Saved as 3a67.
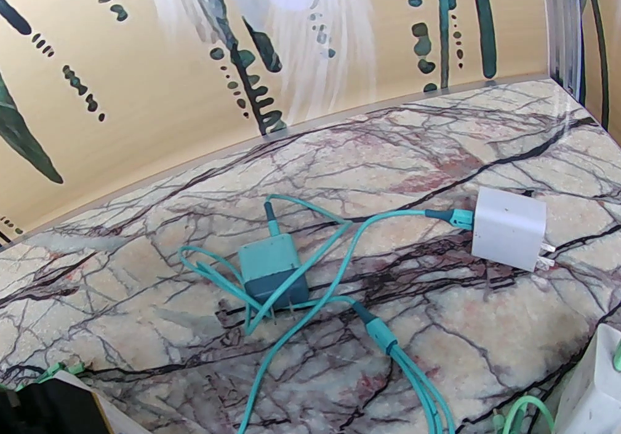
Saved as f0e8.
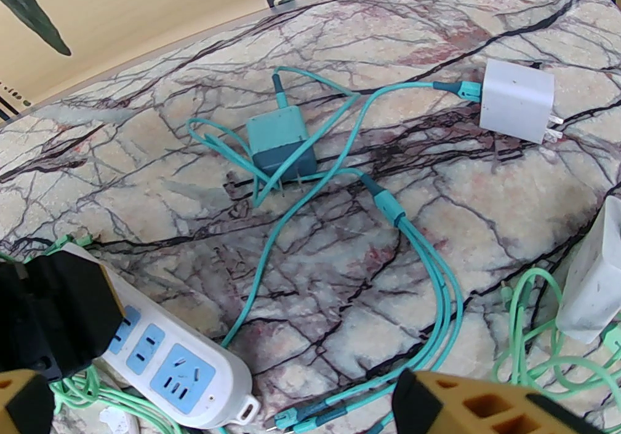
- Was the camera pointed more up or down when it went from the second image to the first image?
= up
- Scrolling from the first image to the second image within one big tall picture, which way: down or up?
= down
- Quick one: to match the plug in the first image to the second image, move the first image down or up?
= up
